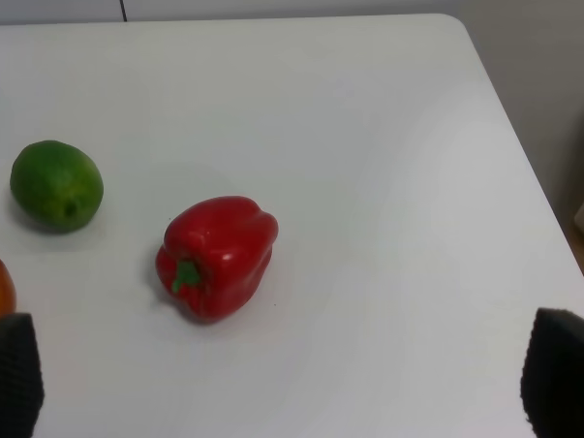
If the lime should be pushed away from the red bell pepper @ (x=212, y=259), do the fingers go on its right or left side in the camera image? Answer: Right
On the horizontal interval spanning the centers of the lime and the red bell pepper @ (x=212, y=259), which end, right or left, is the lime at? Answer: Left
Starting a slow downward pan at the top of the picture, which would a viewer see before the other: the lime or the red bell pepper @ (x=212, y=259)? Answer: The lime
